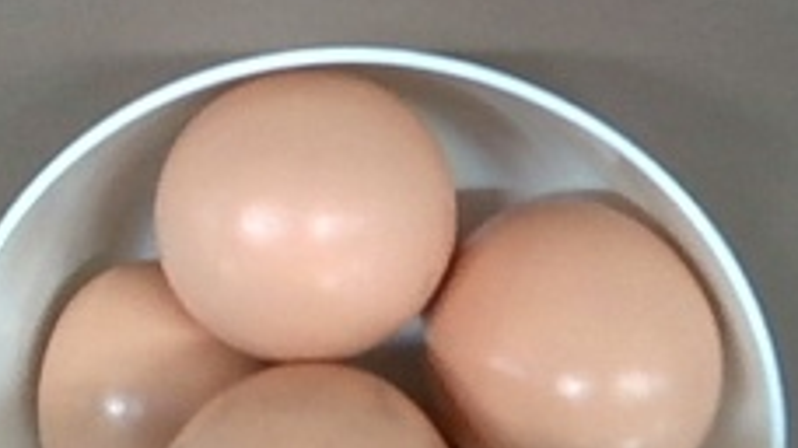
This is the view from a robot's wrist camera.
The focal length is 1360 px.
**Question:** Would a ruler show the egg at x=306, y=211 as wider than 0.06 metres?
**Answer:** no

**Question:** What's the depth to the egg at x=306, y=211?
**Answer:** 17.6 centimetres

